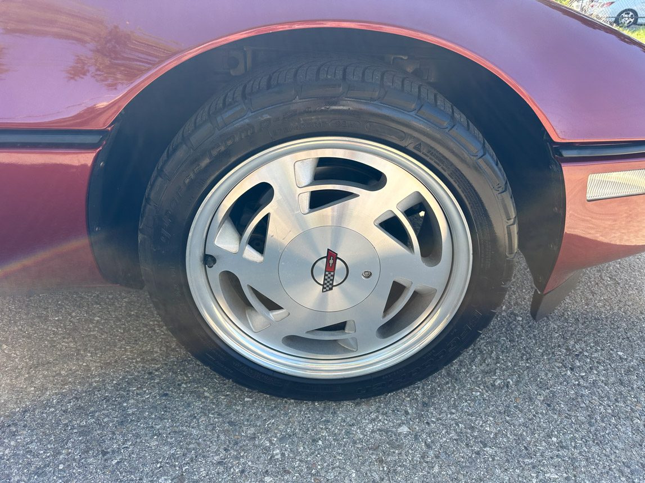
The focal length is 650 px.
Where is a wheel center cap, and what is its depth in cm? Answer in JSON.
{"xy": [329, 268], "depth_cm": 107.4}
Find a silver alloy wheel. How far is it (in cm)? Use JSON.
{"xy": [329, 257], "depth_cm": 106.8}
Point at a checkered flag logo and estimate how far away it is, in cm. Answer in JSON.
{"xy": [329, 270], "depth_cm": 107.6}
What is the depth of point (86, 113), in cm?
96.4
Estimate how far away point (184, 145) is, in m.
0.995
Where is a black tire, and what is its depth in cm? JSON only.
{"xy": [302, 117], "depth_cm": 97.0}
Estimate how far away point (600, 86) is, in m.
0.991
